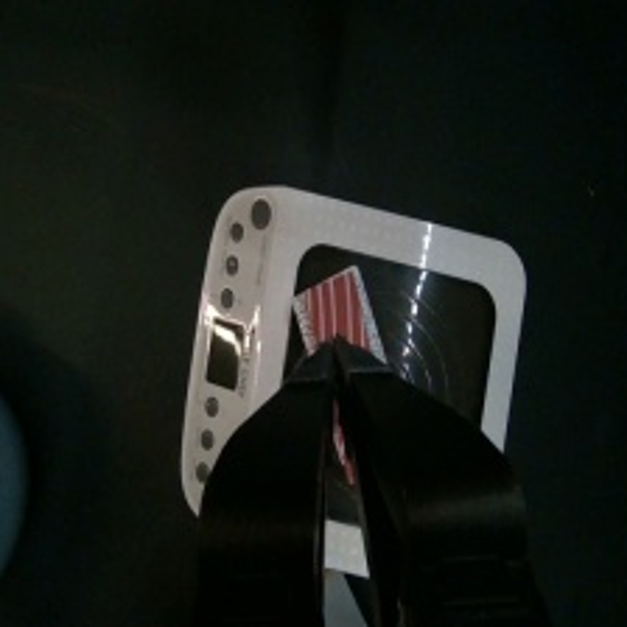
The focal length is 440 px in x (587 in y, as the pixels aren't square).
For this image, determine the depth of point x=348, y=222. That's 0.25 m.
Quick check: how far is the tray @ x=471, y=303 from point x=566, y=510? Estimated: 0.10 m.
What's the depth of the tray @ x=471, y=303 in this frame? Maybe 0.25 m.
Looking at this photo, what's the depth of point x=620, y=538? Roughly 0.24 m.
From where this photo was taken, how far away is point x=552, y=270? Estimated at 0.25 m.
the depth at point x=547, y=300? Looks like 0.25 m.
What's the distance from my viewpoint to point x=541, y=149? The camera is 0.26 m from point x=541, y=149.
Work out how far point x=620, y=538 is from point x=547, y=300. It's about 0.10 m.
